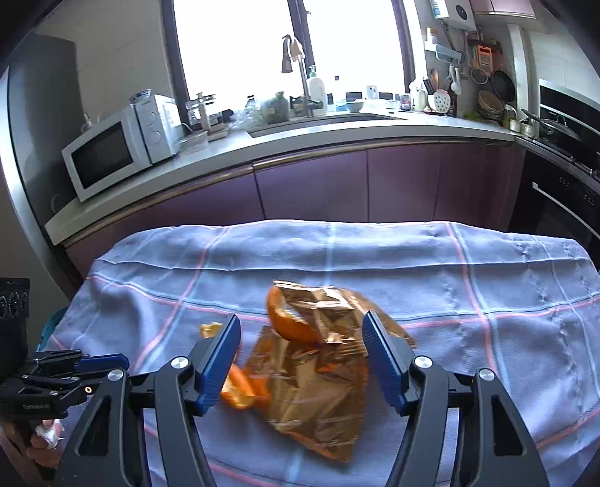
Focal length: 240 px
what depth is the wrapper at (318, 392) at
Measure in centimetres. Number only. -> 13.6
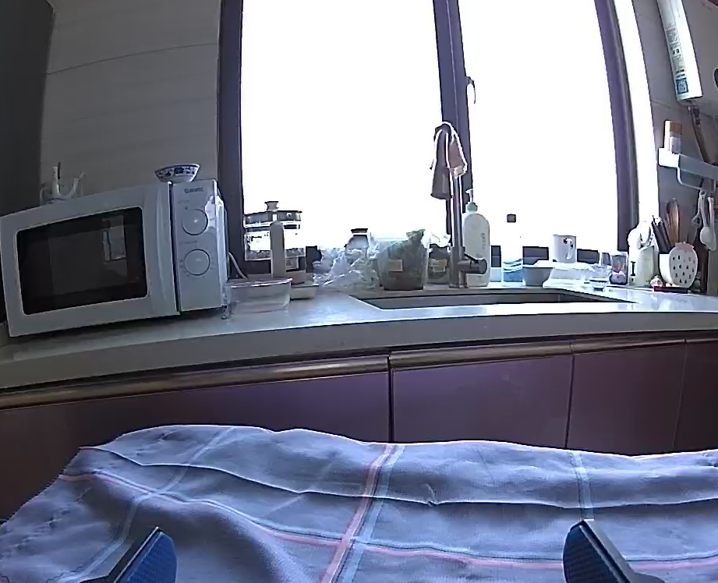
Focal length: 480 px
what depth is point (630, 176) at
Measure in centimetres. Number only. -> 155.6
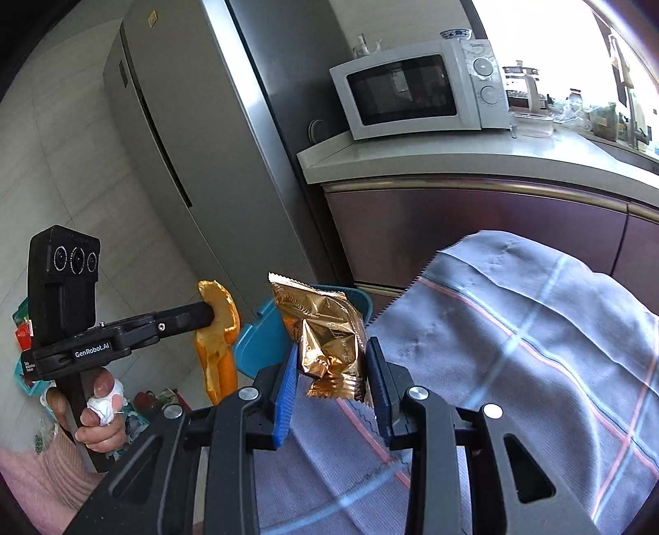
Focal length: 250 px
what depth is point (391, 314) at
Measure in centimetres. Number only. -> 24.7
